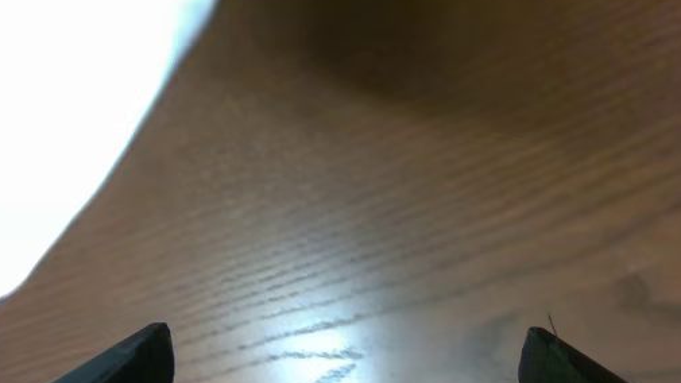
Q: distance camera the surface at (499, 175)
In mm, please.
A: Its depth is about 186 millimeters.
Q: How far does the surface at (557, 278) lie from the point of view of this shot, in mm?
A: I'd estimate 192 millimeters.
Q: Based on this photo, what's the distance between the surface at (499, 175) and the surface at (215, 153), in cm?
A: Approximately 12.3 centimeters.
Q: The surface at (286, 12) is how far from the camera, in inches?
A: The surface at (286, 12) sits about 7.1 inches away.
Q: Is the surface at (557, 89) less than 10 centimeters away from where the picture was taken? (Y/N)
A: N.
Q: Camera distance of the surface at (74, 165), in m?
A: Depth: 0.194 meters.
